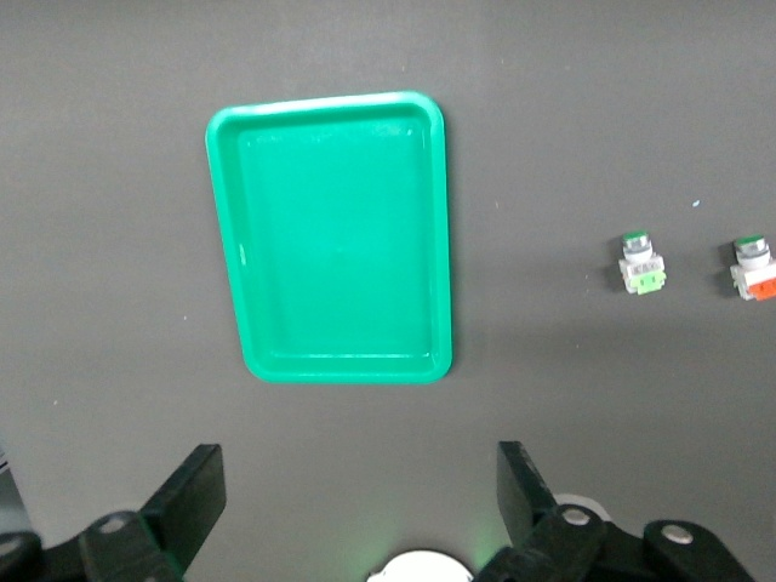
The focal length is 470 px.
Input: According to the camera on the gripper, do we move up or down to point at the green tray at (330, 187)?
Output: Per the wrist feed, pointing the jaws at the green tray needs a move up.
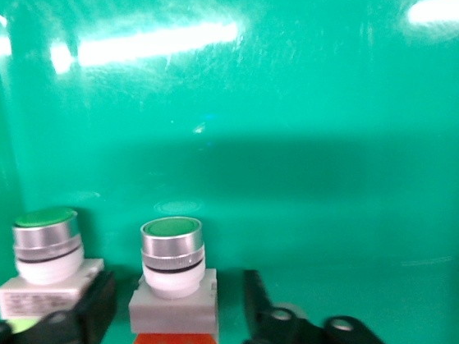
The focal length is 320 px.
Input: According to the camera on the gripper, do we move up or down to point at the green button at (49, 216)?
Output: Per the wrist feed, pointing the jaws at the green button at (49, 216) needs a move up.
